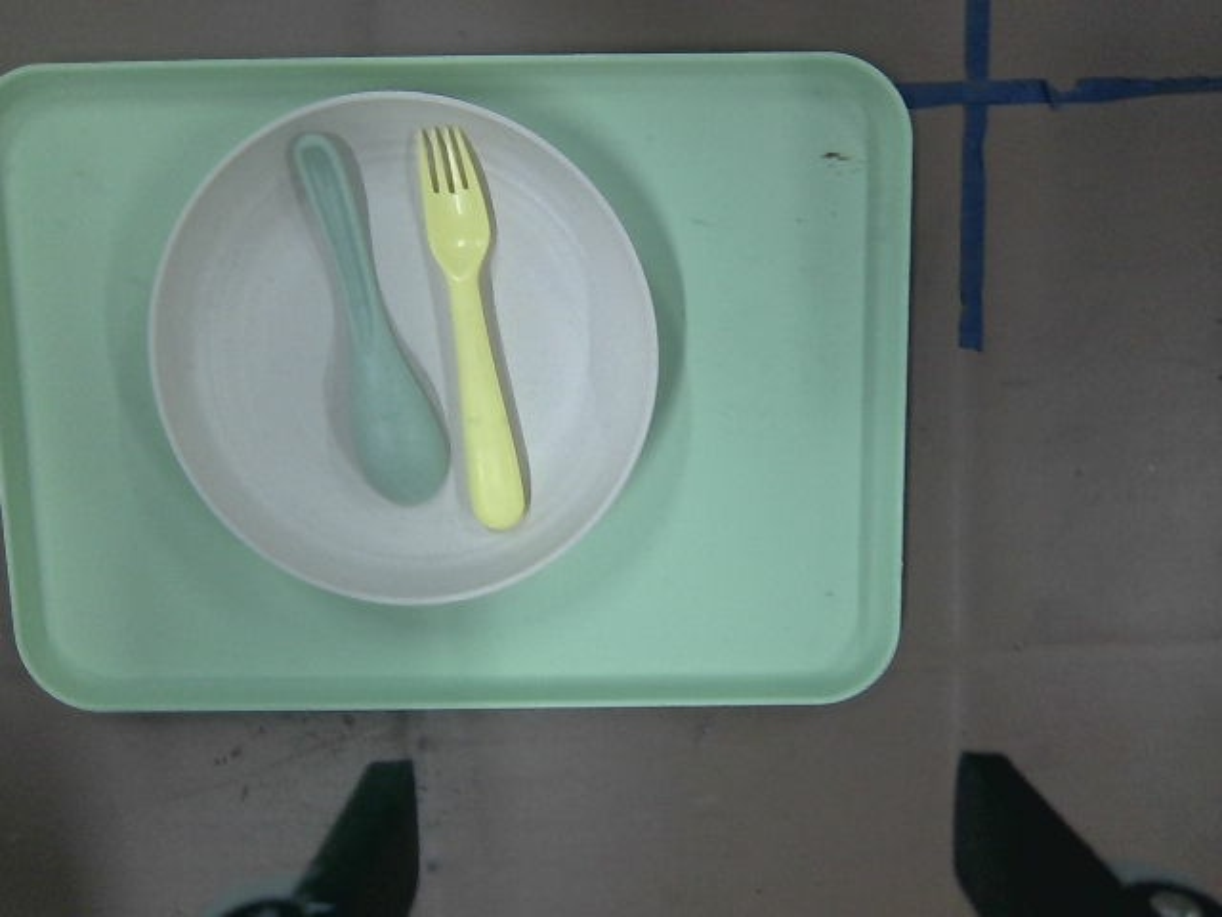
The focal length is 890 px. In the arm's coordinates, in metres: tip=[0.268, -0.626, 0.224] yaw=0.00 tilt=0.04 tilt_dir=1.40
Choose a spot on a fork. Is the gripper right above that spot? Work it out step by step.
Fork: at (451, 186)
Where the gripper would land: (644, 564)
Offset right in the picture ≈ -0.073 m
Offset up in the picture ≈ 0.156 m
Picture right, in the arm's axes = (cos(yaw), sin(yaw)) = (cos(0.00), sin(0.00)) = (1.000, 0.000)
Picture up, in the arm's axes = (-sin(yaw), cos(yaw)) = (0.000, 1.000)
Move = offset right * picture right + offset up * picture up = -0.073 * (1.000, 0.000) + 0.156 * (0.000, 1.000) = (-0.073, 0.156) m
New position = tip + move = (0.268, -0.626) + (-0.073, 0.156) = (0.195, -0.470) m
Distance to move = sqrt((-0.073)^2 + 0.156^2) = 0.172 m
Lined up (within 0.02 m)? 0.172 >= 0.02, so no
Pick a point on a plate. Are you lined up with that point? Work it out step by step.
Plate: at (243, 319)
Where the gripper would land: (644, 564)
Offset right in the picture ≈ -0.162 m
Offset up in the picture ≈ 0.107 m
Picture right, in the arm's axes = (cos(yaw), sin(yaw)) = (cos(0.00), sin(0.00)) = (1.000, 0.000)
Picture up, in the arm's axes = (-sin(yaw), cos(yaw)) = (0.000, 1.000)
Move = offset right * picture right + offset up * picture up = -0.162 * (1.000, 0.000) + 0.107 * (0.000, 1.000) = (-0.162, 0.107) m
New position = tip + move = (0.268, -0.626) + (-0.162, 0.107) = (0.106, -0.519) m
Distance to move = sqrt((-0.162)^2 + 0.107^2) = 0.194 m
Lined up (within 0.02 m)? 0.194 >= 0.02, so no
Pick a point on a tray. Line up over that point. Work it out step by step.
Tray: at (736, 581)
Where the gripper would land: (644, 564)
Offset right in the picture ≈ 0.039 m
Offset up in the picture ≈ -0.008 m
Picture right, in the arm's axes = (cos(yaw), sin(yaw)) = (cos(0.00), sin(0.00)) = (1.000, 0.000)
Picture up, in the arm's axes = (-sin(yaw), cos(yaw)) = (0.000, 1.000)
Move = offset right * picture right + offset up * picture up = 0.039 * (1.000, 0.000) + (-0.008) * (0.000, 1.000) = (0.039, -0.008) m
New position = tip + move = (0.268, -0.626) + (0.039, -0.008) = (0.307, -0.634) m
Distance to move = sqrt(0.039^2 + (-0.008)^2) = 0.040 m
Lined up to begin with (within 0.02 m)? 0.040 >= 0.02, so no
